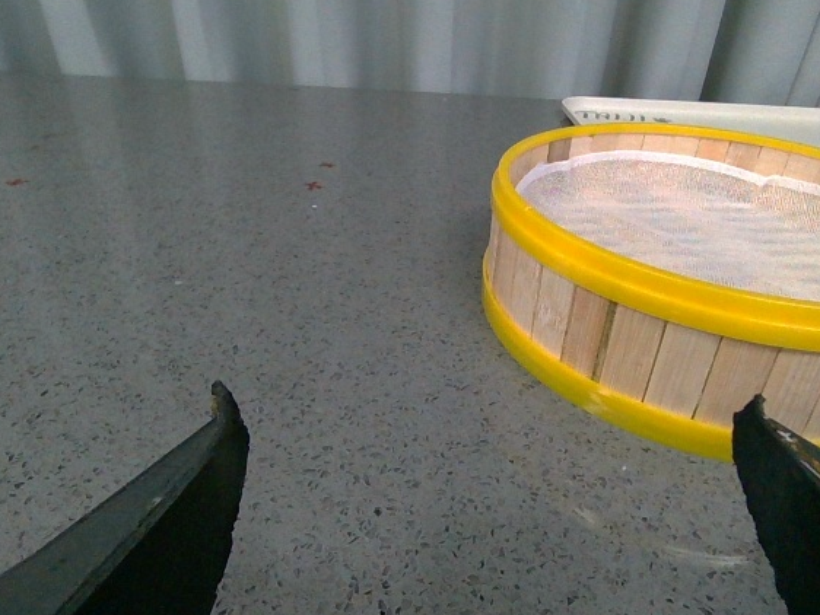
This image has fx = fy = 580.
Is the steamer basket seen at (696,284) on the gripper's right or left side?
Right
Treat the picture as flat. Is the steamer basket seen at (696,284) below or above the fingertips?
Above
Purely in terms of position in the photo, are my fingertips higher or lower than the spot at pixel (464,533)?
Higher
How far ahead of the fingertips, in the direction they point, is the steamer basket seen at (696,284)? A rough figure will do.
9 centimetres
